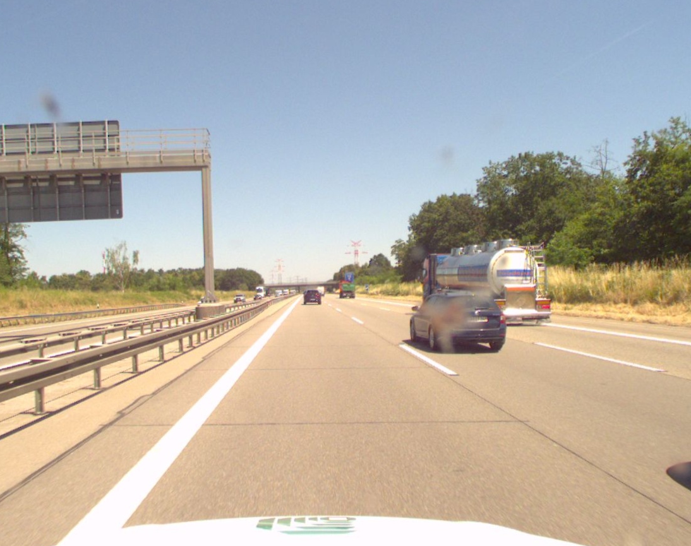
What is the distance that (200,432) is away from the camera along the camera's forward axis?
21.2 ft

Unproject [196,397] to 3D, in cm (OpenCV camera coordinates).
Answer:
(-219, 179, 873)

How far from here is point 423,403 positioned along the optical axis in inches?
326

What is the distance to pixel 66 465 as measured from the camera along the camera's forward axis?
519 cm

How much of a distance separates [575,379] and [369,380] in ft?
11.2

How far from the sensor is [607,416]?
7319 millimetres

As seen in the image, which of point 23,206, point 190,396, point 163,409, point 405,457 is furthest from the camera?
point 23,206

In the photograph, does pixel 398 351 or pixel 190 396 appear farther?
pixel 398 351

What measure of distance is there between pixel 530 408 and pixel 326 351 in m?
7.93

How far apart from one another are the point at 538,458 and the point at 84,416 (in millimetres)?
5239

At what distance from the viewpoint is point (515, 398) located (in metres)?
8.59

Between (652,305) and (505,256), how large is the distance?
27.5 ft

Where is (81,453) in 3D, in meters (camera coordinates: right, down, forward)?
(-2.54, 1.71, 5.63)

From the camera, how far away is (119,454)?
561cm

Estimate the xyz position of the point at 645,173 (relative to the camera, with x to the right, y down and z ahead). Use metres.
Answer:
(21.53, -7.04, 46.44)

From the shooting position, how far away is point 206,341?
18627 mm

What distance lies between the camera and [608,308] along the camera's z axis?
3238cm

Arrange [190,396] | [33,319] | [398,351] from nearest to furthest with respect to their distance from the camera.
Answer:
1. [190,396]
2. [398,351]
3. [33,319]

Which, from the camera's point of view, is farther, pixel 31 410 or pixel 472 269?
pixel 472 269

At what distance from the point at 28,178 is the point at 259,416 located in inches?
974

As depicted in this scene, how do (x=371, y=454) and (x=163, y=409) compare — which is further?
(x=163, y=409)

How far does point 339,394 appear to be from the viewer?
29.0 ft

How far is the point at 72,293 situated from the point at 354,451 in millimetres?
68271
